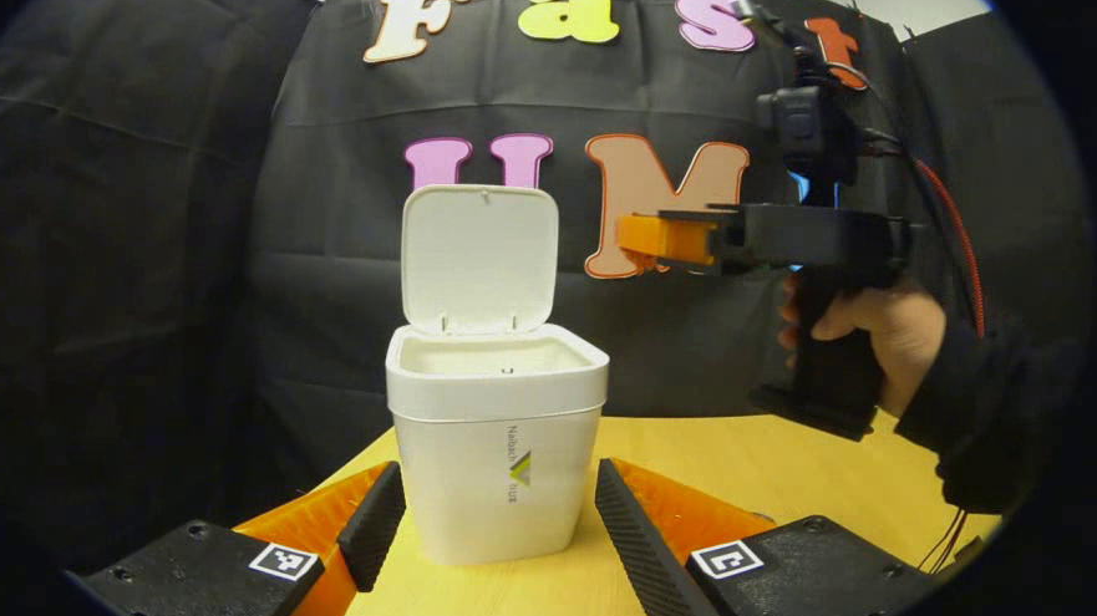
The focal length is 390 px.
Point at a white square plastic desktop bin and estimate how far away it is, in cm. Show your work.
Position in the image: (496, 451)
Edge pixels: (386, 375), (607, 375)
Span in the image = 607 - 386 = 221 px
True span ≈ 18.8 cm
Depth = focal length × true span / span in the image = 390 × 18.8 / 221 = 33.2 cm
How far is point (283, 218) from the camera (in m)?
0.84
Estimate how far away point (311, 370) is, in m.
0.87
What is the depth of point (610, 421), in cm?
73.0
